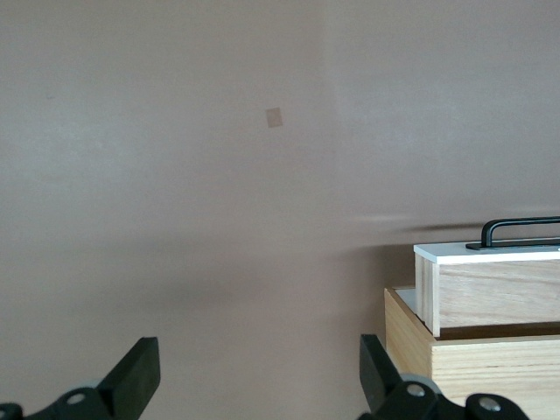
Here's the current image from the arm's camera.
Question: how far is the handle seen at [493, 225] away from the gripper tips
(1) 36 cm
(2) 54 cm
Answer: 1

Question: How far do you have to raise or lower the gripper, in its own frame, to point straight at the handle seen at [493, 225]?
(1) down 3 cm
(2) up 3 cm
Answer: 2

